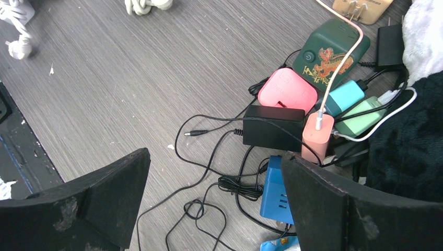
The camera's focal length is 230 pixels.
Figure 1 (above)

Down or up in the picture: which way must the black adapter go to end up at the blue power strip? down
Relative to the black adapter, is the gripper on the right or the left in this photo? left
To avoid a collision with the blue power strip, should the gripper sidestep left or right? left
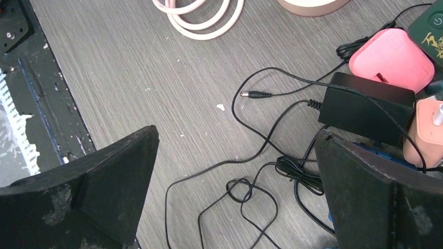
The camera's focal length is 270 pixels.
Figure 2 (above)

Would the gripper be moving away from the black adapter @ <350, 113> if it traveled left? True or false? true
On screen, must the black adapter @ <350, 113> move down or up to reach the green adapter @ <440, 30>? up
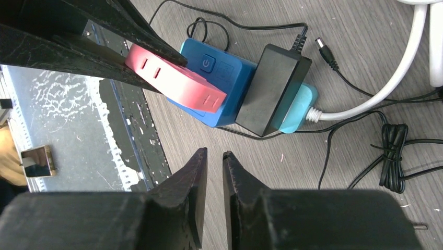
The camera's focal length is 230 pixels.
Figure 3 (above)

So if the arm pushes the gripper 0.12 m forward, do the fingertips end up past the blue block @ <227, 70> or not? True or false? true
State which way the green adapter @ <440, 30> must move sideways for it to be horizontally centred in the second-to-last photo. left
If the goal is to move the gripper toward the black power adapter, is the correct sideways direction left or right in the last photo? right
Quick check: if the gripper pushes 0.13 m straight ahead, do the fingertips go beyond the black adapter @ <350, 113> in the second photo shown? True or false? true
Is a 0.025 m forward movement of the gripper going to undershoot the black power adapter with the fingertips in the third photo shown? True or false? true
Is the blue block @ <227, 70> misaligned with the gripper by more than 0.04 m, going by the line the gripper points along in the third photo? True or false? false
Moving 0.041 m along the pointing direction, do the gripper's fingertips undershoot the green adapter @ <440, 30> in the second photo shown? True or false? true
